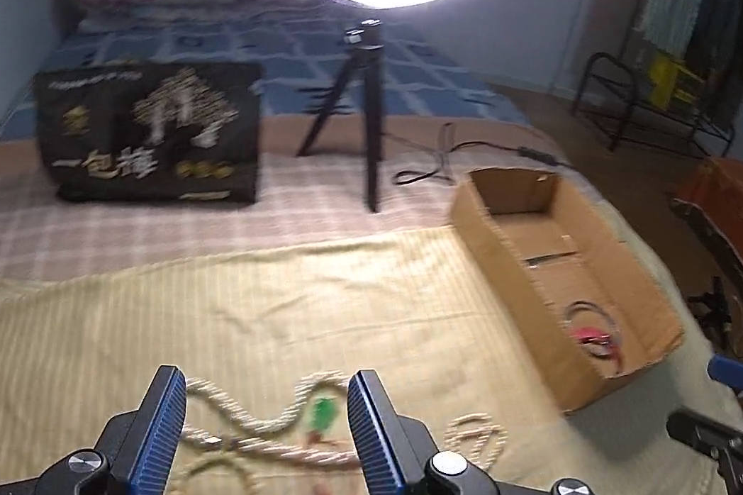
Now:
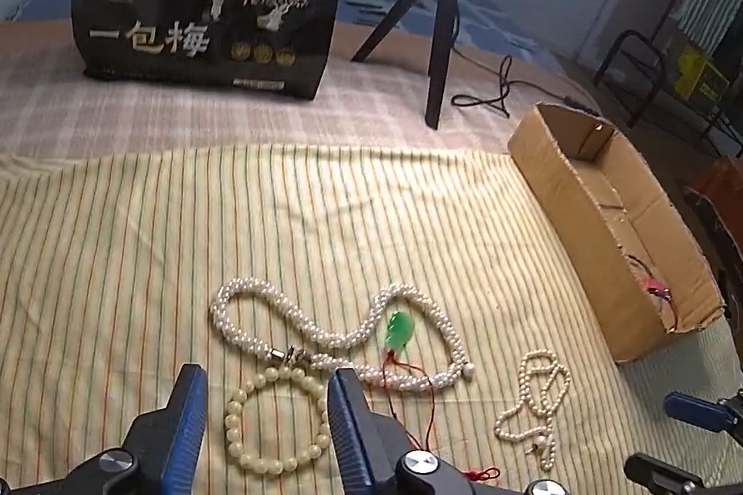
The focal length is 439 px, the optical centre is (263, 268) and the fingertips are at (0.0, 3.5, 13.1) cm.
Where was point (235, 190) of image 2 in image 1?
[180, 300]
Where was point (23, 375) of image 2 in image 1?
[13, 462]
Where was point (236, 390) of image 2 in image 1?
[179, 470]
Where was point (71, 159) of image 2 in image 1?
[45, 281]
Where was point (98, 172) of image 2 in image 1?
[67, 292]
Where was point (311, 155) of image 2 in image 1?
[249, 260]
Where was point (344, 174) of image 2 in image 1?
[279, 274]
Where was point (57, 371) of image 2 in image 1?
[39, 459]
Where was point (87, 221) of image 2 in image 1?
[60, 335]
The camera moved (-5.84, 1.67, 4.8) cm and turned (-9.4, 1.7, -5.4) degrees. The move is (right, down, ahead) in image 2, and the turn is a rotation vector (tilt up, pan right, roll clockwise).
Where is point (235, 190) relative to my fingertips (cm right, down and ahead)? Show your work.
Match in image 1: (180, 300)
Lens distortion: small
Without the rotation = (180, 300) rotated by (9.4, -1.7, 5.4) degrees = (167, 219)
Parallax in x = 167 - 235 = -68 px
Pixels from centre = 167 - 263 = -96 px
Depth = (focal length * move right - pixels from centre * move ahead) / parallax = (439 * (-5.84) - (-96) * 4.8) / (-68) = (-2563.76 - (-460.8)) / (-68) = -2102.96 / (-68) = 30.9 cm
Right of the camera = (x - centre x) * depth / focal length = (235 - 263) * 30.9 / 439 = -2.0 cm
Down from the camera = (y - centre y) * depth / focal length = (190 - 268) * 30.9 / 439 = -5.5 cm
Offset = (right, down, depth) - fingertips = (-2.0, -5.5, 30.9) - (0.0, 3.5, 13.1) = (-2.0, -9.0, 17.8) cm
Between the fingers? no
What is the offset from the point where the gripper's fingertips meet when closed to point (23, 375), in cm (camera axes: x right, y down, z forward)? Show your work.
Match in image 1: (13, 462)
Lens distortion: too large to triangulate
Depth ~ 21.1 cm
Right of the camera ~ -13.3 cm
Down from the camera ~ 6.0 cm
Offset = (right, down, depth) - fingertips = (-13.3, 6.0, 21.1) - (0.0, 3.5, 13.1) = (-13.3, 2.5, 8.0) cm
Between the fingers? no
